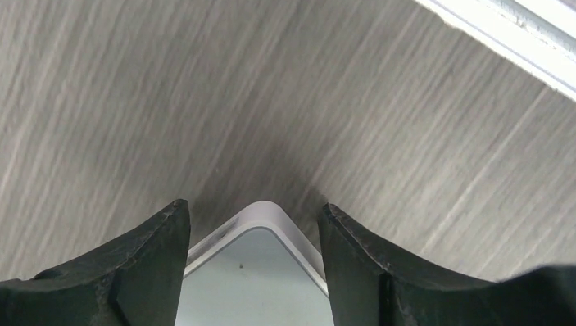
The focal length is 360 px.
Ranking the point at (x=204, y=126) and the point at (x=117, y=301) by depth, the farther comes out as the point at (x=204, y=126).
Ranking the point at (x=91, y=261) and the point at (x=114, y=88) by depth, the farther comes out as the point at (x=114, y=88).
Between the point at (x=424, y=241) and the point at (x=251, y=228), the greater distance from the camera belongs to the point at (x=424, y=241).
Measured in 3D, the distance from the point at (x=424, y=241) to the point at (x=91, y=261) is 13.2 cm.
